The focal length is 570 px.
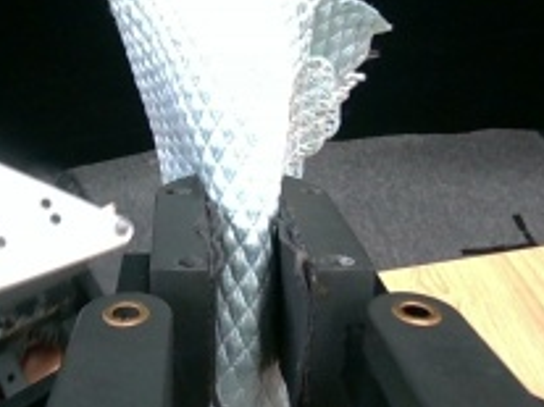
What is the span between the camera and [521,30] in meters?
1.127

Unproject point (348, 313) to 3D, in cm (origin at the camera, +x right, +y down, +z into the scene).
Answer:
(1.0, 1.5, 7.9)

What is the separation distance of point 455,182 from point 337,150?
0.286 m

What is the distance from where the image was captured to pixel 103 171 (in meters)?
1.341

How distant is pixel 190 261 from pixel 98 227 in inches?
5.17

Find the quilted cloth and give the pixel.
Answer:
[227,74]

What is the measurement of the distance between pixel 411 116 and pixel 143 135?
22.71 inches

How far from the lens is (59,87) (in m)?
1.108

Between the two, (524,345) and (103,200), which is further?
(103,200)

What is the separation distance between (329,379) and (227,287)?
22 mm

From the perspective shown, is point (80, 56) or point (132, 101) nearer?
point (80, 56)

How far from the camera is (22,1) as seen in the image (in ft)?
3.145

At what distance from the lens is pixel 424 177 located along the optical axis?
142.6 centimetres

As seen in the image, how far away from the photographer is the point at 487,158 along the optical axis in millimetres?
1466

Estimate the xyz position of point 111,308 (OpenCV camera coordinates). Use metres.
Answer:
(-0.020, 0.013, 0.069)

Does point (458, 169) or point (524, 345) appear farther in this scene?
point (458, 169)

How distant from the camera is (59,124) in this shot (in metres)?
1.178

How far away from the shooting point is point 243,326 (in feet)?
0.310
